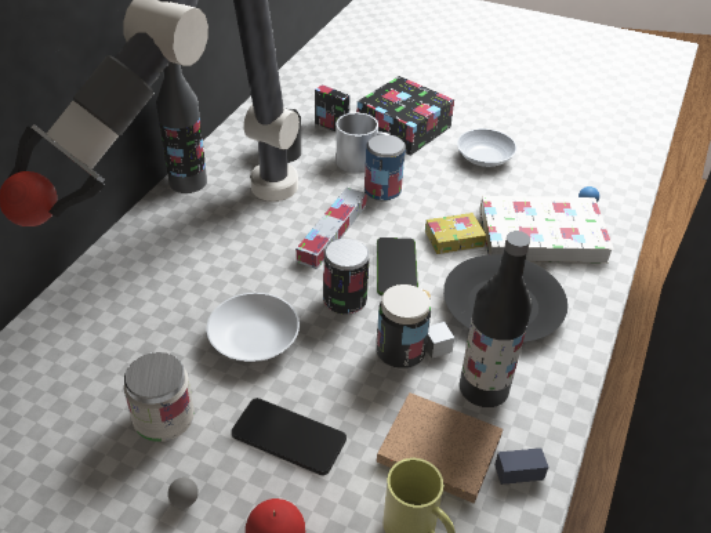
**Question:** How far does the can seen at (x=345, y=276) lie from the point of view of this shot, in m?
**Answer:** The can seen at (x=345, y=276) has a depth from the camera of 1.24 metres.

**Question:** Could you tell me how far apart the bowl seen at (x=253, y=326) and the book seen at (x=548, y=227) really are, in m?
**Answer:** In the real scene, the bowl seen at (x=253, y=326) and the book seen at (x=548, y=227) are separated by 0.57 metres, point to point.

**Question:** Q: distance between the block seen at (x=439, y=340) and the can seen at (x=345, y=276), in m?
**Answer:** The straight-line distance between the block seen at (x=439, y=340) and the can seen at (x=345, y=276) is 0.18 metres.

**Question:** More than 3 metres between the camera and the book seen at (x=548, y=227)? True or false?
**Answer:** false

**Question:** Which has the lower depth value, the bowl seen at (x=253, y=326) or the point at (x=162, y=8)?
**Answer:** Weighing the bowl seen at (x=253, y=326) against the point at (x=162, y=8) for camera distance, the nearer is the point at (x=162, y=8).

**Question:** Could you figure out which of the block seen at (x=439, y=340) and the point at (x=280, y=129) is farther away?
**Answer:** Out of the block seen at (x=439, y=340) and the point at (x=280, y=129), the one further from the camera is the point at (x=280, y=129).

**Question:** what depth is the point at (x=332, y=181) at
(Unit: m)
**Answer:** Along the camera's viewing axis, the point at (x=332, y=181) is 1.57 metres out.

